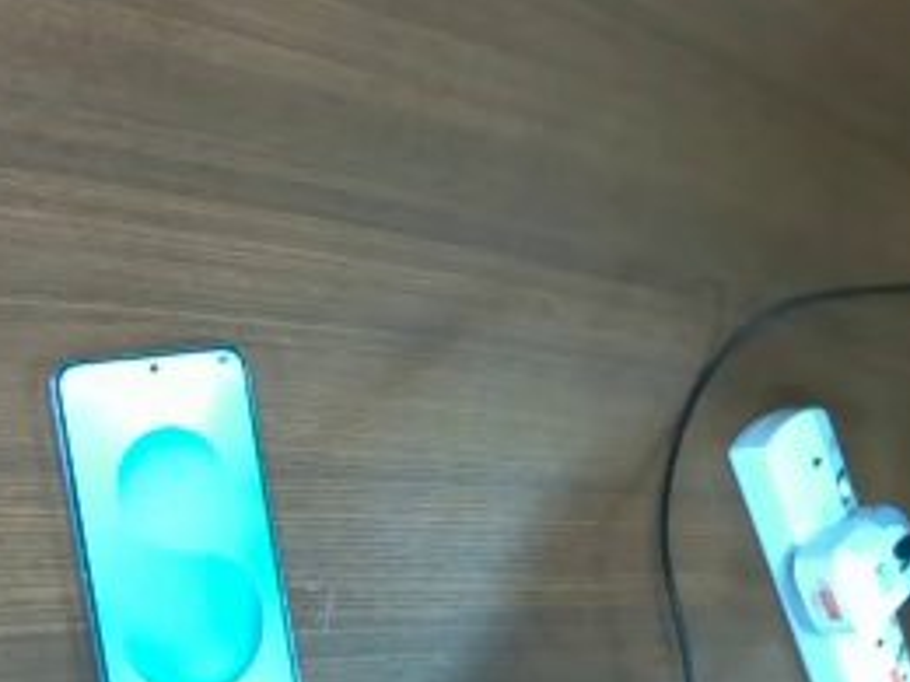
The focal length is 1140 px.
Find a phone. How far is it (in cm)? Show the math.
Position in the image: (190, 624)
Opposite edges: (81, 579), (277, 546)
Apparent size = √((277 − 81)² + (579 − 546)²) = 199 px
True size ≈ 6.8 cm
Distance = focal length × true size / apparent size = 1140 × 6.8 / 199 = 39.0 cm
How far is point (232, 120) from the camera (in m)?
0.416
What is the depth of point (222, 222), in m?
0.411
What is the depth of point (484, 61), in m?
0.488
